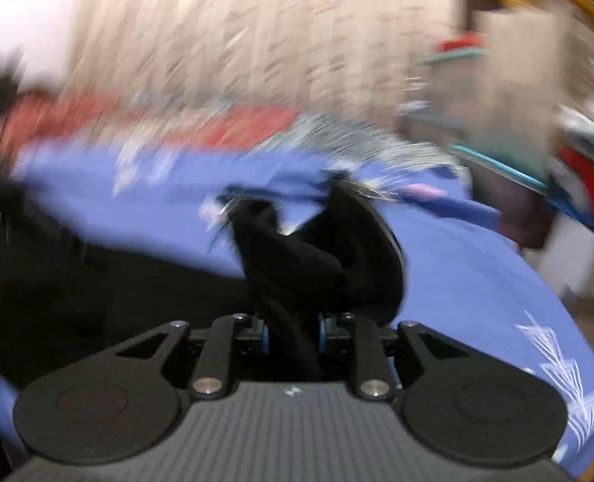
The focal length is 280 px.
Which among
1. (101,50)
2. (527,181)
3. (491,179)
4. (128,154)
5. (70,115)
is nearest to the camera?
(527,181)

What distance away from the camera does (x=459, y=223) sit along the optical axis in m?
0.56

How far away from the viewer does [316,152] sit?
30.22 inches

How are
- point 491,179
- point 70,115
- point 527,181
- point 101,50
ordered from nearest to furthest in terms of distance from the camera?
point 527,181 → point 491,179 → point 70,115 → point 101,50

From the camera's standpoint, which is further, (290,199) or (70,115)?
(70,115)

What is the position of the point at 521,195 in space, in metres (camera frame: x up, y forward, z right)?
(0.096, 0.463, 0.486)

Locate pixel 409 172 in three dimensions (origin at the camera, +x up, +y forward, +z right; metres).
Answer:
(0.177, 0.680, 0.294)

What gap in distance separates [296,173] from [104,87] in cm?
147.4

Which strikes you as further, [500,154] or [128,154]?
[128,154]

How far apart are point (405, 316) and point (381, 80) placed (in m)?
1.32

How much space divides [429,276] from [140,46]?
5.583 ft

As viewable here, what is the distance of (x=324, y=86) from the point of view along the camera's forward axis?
126.5 centimetres

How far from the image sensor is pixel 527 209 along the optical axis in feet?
1.50

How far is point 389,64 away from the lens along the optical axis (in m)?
1.18

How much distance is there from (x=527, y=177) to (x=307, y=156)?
545 millimetres

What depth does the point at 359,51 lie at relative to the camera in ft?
3.79

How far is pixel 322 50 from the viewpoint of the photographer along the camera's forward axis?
1.16 metres

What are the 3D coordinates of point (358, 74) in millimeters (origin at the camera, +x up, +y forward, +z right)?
(834, 1221, 312)

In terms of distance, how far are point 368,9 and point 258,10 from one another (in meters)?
0.56

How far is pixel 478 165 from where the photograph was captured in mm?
599

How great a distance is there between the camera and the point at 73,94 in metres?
1.18

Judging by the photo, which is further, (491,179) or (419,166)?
(419,166)

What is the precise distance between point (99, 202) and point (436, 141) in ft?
3.58
